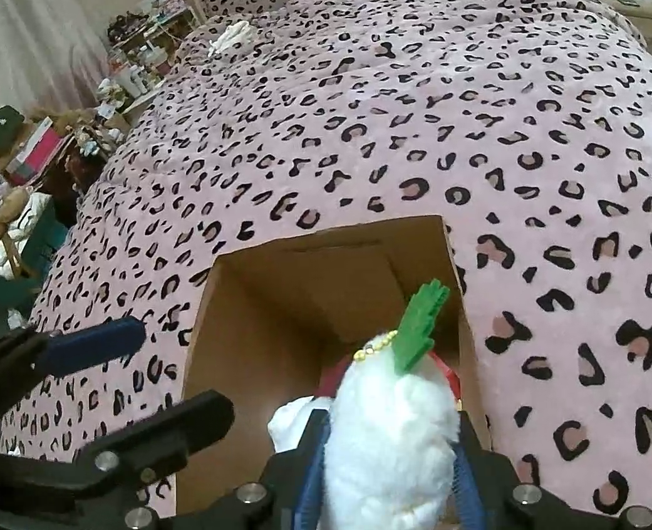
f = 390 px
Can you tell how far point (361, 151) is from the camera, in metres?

around 0.501m

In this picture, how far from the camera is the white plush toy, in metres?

around 0.084m

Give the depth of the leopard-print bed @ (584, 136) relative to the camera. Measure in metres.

around 0.370m

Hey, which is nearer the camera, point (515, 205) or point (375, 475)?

point (375, 475)

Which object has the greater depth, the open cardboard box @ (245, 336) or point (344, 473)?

the open cardboard box @ (245, 336)

